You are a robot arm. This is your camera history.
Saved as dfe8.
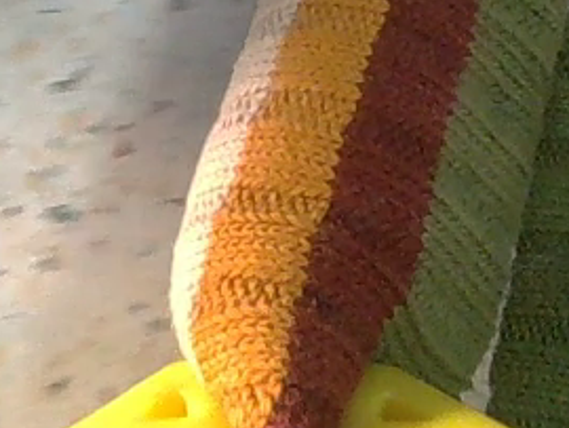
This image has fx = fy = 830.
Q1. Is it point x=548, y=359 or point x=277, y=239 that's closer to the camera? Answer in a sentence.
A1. I'd say point x=277, y=239.

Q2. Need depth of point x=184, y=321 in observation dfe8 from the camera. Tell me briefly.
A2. Roughly 86 mm.

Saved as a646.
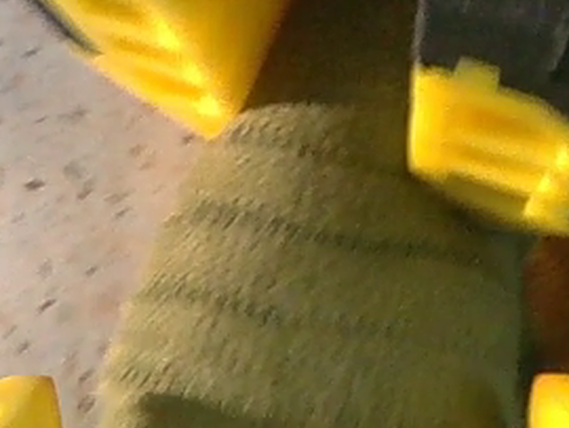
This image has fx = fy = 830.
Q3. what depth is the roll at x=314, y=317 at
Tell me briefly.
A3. Roughly 95 mm.

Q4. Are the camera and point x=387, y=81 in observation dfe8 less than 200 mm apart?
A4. yes

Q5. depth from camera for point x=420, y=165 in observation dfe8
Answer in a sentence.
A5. The camera is 89 mm from point x=420, y=165 in observation dfe8.

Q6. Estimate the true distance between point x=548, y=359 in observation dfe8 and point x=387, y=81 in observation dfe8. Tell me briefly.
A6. Best guess: 50 mm.

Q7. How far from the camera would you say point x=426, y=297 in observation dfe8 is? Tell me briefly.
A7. Approximately 89 mm.

